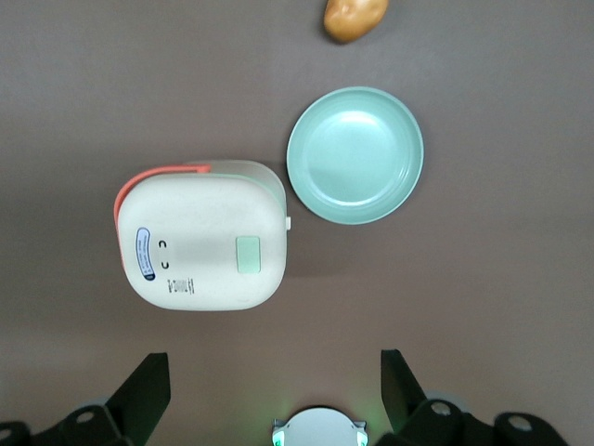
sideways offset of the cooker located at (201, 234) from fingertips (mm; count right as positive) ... -100
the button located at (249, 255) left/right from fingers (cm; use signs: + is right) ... -4.9
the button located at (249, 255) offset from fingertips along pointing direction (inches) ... 9.6
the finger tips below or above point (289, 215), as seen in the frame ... below
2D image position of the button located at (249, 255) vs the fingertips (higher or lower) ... higher
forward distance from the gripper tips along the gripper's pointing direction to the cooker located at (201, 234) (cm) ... 23.9
